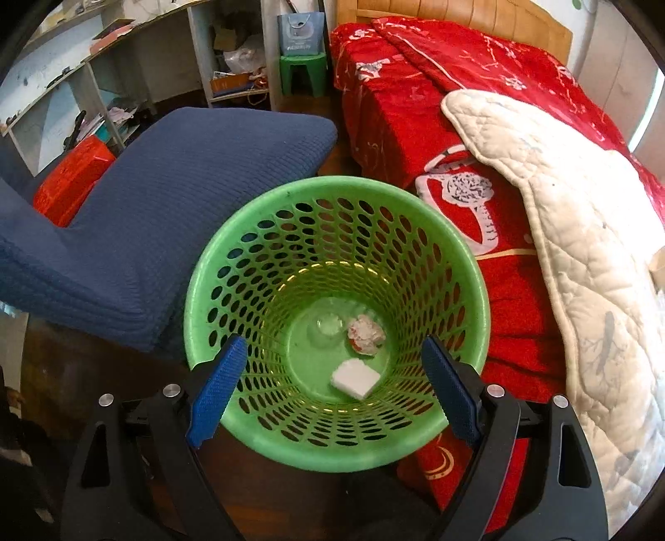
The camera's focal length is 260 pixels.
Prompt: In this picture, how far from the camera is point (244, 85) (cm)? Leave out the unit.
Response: 102.6

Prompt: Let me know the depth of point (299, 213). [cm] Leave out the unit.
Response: 28.0

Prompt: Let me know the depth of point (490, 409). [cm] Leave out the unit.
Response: 6.2

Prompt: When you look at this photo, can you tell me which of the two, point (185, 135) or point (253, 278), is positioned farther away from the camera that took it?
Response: point (185, 135)

